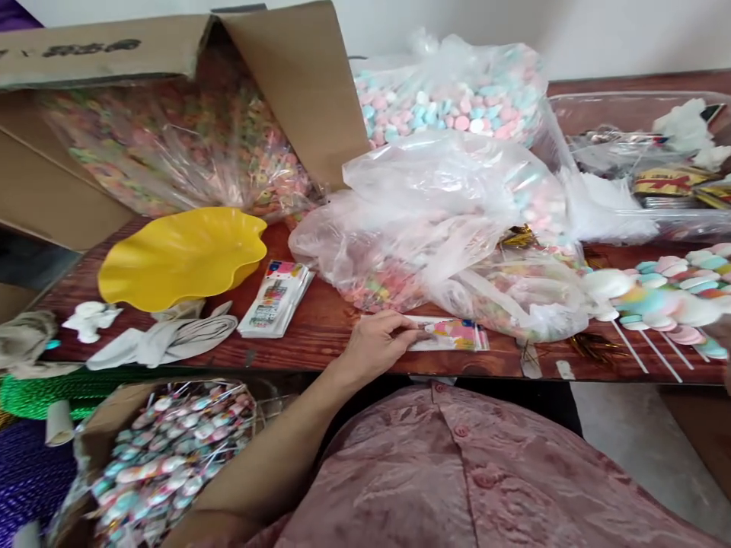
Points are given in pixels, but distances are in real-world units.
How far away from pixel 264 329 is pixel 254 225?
0.241m

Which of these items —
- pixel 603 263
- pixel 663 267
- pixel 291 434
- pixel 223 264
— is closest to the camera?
pixel 291 434

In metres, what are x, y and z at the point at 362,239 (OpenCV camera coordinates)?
(-0.002, -0.063, 0.334)

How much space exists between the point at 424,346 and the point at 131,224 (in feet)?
2.256

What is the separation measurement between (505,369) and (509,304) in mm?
123

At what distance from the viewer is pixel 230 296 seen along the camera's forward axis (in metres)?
0.455

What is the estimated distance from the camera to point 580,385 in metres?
0.704

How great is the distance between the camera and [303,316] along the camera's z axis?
1.322 ft

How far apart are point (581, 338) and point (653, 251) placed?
0.291 m

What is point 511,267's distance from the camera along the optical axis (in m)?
0.333

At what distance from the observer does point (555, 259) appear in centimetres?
32.6

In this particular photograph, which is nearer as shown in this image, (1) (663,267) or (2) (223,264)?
(1) (663,267)

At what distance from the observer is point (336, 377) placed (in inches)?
10.86

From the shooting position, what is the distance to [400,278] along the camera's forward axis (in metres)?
0.383

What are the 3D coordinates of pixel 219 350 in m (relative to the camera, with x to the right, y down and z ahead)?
(-0.225, 0.158, 0.405)

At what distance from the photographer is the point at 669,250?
366 mm

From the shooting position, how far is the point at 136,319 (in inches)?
18.23

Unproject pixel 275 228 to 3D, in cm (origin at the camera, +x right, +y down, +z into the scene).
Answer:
(-18.3, -12.6, 53.0)

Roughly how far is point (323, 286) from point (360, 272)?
0.302 ft

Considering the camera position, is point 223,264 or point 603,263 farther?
point 223,264

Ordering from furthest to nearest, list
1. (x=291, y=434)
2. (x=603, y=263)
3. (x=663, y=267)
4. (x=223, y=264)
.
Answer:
(x=223, y=264) > (x=603, y=263) > (x=663, y=267) > (x=291, y=434)

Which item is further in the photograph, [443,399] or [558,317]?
[443,399]

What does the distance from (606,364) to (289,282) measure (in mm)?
483
